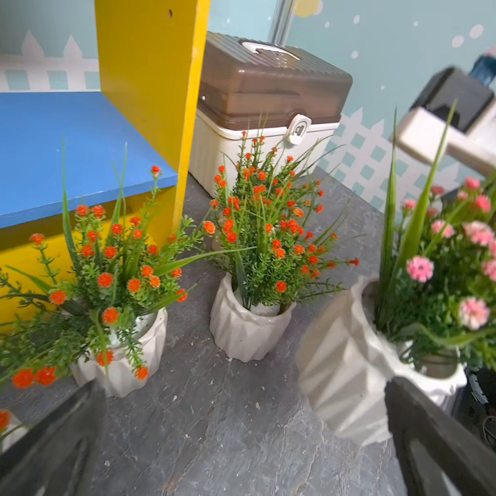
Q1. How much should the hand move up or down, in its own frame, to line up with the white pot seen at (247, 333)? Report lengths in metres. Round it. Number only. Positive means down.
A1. +0.12

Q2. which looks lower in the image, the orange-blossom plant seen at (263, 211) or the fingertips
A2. the fingertips

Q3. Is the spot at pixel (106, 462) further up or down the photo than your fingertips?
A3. down

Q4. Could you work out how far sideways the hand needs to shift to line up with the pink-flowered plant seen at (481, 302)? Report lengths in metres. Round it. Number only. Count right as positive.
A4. +0.11

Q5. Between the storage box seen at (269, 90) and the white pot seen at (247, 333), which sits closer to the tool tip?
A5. white pot

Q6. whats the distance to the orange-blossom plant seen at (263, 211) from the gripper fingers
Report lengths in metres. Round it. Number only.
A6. 0.17

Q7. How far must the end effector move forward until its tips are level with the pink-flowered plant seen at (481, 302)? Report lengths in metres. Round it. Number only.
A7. 0.04

